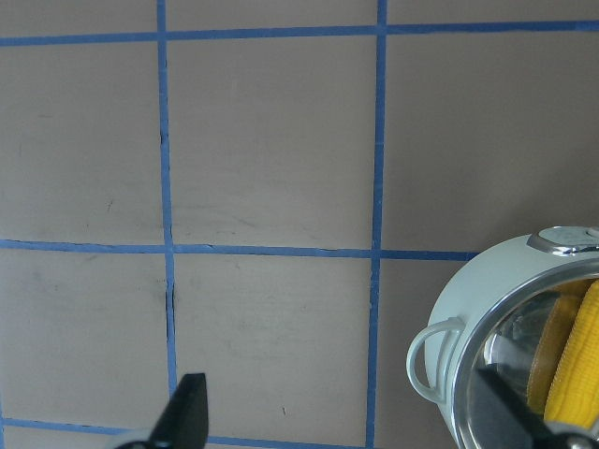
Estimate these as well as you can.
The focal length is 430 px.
Q1. What is the depth value of the pot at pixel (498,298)?
A1. 34.9 cm

Q2. Measured only along the gripper's pointing direction, how far away from the fingertips is the corn at pixel (573,401)?
A2. 21.6 cm

Q3. Do I correct left or right to get aligned with the corn at pixel (573,401)?
A3. Right

Q4. The gripper needs to line up with the pot; what side-to-side move does that take?
A4. Right 14.6 cm

